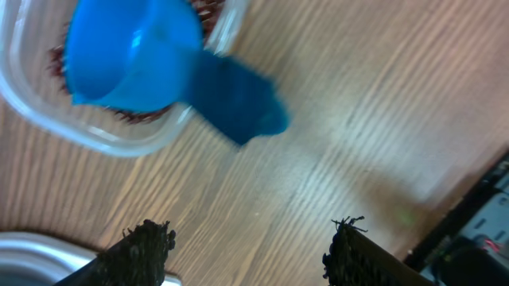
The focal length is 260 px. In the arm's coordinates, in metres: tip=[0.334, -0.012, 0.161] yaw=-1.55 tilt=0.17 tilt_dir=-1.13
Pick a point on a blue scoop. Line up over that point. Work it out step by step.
Blue scoop: at (121, 25)
Where the gripper would land: (226, 117)
Error right in the image ≈ -0.074 m
Error up in the image ≈ 0.079 m
Image right, in the arm's axes = (cos(yaw), sin(yaw)) = (cos(-1.55), sin(-1.55)) = (0.021, -1.000)
Image up, in the arm's axes = (-sin(yaw), cos(yaw)) = (1.000, 0.021)
Move = error right × image right + error up × image up = -0.074 × (0.021, -1.000) + 0.079 × (1.000, 0.021) = (0.077, 0.076) m
Goal = tip + move = (0.334, -0.012) + (0.077, 0.076) = (0.411, 0.064) m
Length of the move = √(0.077² + 0.076²) = 0.108 m
Lined up to begin with (within 0.02 m)? 0.108 ≥ 0.02, so no
